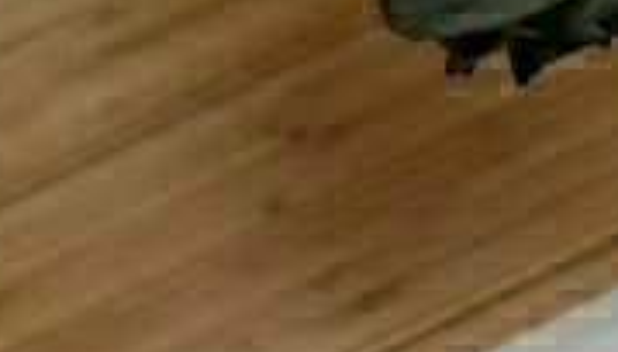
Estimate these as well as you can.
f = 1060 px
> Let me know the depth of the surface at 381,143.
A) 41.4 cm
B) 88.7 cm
A) 41.4 cm
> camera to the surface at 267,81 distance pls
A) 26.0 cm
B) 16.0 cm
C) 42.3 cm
C) 42.3 cm
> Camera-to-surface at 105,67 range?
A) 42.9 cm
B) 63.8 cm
A) 42.9 cm
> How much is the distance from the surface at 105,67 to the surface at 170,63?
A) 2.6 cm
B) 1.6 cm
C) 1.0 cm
A) 2.6 cm
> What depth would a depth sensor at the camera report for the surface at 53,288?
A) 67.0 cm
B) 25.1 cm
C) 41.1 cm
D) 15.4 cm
C) 41.1 cm
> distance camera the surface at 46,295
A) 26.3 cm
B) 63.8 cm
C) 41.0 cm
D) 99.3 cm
C) 41.0 cm
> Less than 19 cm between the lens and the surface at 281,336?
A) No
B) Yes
A) No
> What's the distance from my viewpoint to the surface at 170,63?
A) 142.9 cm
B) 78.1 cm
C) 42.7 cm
C) 42.7 cm
